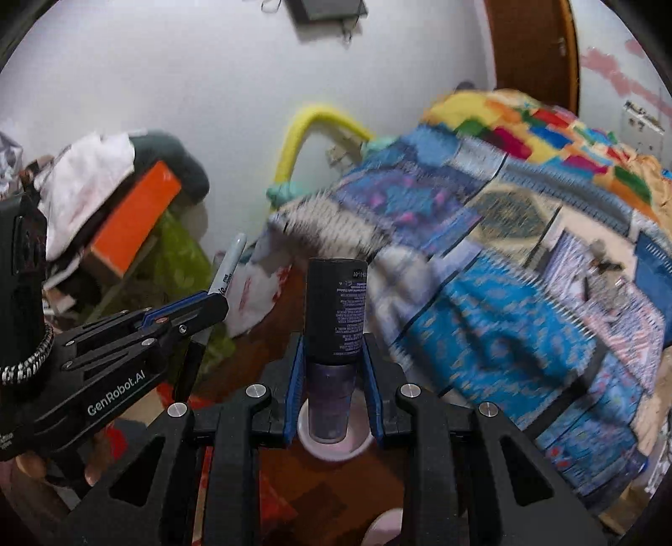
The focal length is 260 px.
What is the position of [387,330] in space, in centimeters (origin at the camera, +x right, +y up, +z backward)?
(9.5, -8.4, -40.2)

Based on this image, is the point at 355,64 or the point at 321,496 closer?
the point at 321,496

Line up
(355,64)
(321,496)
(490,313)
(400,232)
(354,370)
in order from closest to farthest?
(354,370), (490,313), (400,232), (321,496), (355,64)

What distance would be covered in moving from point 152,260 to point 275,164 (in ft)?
2.490

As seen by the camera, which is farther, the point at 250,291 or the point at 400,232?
the point at 250,291

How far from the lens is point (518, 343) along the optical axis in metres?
0.268

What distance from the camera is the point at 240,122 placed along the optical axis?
87.6cm

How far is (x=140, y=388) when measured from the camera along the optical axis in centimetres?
7.3

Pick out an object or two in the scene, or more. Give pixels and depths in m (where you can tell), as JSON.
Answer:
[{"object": "dark cylindrical bottle", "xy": [336, 311], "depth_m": 0.105}, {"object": "small pale bowl", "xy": [336, 445]}, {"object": "bed", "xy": [525, 261], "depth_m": 0.326}]

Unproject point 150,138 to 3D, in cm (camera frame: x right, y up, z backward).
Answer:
(-48.3, 38.0, -50.3)

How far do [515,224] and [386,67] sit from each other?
133.6 cm

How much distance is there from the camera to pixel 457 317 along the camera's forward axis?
33.2 cm

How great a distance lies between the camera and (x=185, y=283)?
602mm

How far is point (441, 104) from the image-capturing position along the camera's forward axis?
2.227ft

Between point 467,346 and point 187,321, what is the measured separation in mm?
344

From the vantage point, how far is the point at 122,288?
0.476 meters

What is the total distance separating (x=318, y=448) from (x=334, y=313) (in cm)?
55.1

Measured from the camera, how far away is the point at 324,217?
1.581ft
